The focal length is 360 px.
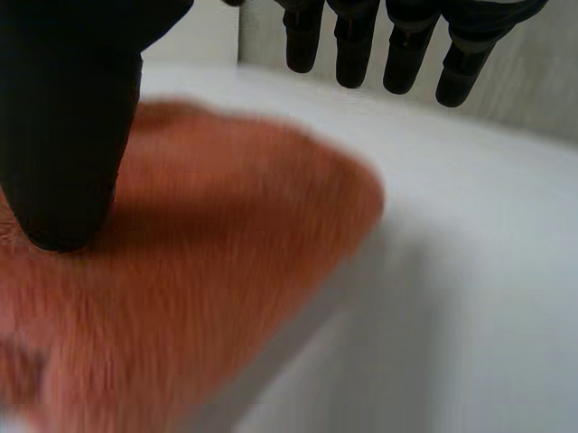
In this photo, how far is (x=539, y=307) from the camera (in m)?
0.197

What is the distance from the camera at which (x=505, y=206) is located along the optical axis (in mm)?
317

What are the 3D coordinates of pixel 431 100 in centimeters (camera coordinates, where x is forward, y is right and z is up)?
(59.7, 24.5, 19.1)

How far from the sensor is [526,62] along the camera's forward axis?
496mm

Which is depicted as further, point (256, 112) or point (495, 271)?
point (256, 112)

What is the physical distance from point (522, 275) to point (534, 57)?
41.8 cm

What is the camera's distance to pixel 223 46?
80.3cm

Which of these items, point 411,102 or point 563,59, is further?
point 411,102

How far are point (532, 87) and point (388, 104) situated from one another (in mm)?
220

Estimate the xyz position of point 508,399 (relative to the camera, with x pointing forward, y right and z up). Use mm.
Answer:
(146, 93, -77)

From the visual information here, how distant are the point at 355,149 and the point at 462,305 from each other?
0.837 feet

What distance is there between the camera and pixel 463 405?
146 mm

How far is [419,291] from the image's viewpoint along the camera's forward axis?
0.662ft

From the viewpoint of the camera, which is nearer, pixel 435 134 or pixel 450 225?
pixel 450 225

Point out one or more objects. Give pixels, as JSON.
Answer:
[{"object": "towel", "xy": [181, 271]}]

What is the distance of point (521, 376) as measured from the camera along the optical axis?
0.510 ft

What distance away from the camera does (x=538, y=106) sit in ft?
1.647

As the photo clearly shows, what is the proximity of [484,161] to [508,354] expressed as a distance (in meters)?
0.343
